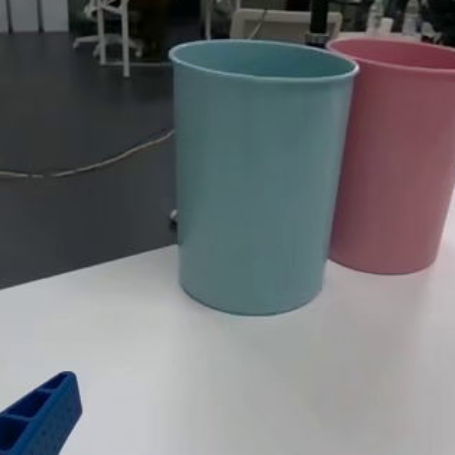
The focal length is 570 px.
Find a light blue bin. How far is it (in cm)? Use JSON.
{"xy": [259, 152], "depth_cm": 44.9}
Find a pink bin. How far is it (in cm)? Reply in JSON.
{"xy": [408, 126], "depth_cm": 53.2}
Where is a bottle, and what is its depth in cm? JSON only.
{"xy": [377, 10], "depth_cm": 265.5}
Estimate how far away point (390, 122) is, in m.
0.533
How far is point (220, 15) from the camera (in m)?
5.830
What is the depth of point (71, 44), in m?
6.085
